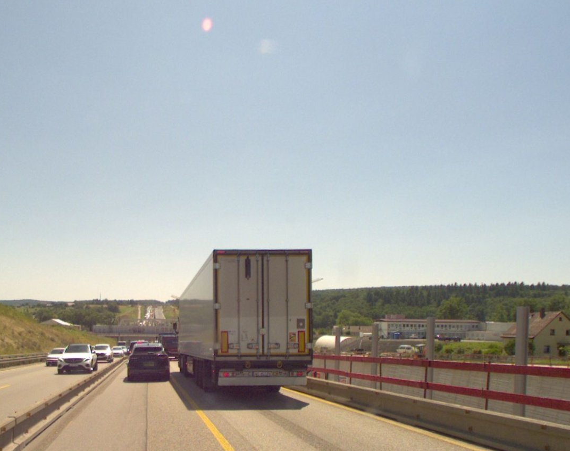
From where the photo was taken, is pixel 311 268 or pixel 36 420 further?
pixel 311 268

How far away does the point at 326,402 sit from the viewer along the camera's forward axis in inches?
532

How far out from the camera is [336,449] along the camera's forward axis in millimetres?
7325

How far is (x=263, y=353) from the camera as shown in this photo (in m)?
13.2

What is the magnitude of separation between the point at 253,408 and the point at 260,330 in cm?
209

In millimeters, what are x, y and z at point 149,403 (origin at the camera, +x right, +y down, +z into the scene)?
(-3304, 4351, 12238)

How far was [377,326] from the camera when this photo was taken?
26.9 m

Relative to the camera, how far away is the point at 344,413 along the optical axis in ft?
37.1

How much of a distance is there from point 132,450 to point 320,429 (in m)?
3.72

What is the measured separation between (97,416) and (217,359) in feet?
12.3

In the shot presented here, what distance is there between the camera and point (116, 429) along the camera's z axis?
26.9ft

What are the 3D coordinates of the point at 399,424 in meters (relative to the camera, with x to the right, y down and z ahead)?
(2.09, 3.64, 9.97)

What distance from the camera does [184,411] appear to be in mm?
10940

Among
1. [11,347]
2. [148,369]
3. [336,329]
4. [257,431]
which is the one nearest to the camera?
[257,431]

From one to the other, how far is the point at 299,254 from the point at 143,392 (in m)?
6.51

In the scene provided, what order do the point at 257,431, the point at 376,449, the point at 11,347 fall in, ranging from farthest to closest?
the point at 11,347, the point at 257,431, the point at 376,449

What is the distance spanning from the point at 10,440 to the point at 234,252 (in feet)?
26.6

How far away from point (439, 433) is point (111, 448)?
18.0 feet

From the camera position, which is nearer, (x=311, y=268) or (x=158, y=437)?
(x=158, y=437)

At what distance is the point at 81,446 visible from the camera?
22.2 feet

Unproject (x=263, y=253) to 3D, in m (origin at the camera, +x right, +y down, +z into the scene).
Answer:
(-0.58, 0.68, 13.66)

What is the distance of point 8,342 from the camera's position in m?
51.3

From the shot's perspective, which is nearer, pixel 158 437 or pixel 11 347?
pixel 158 437
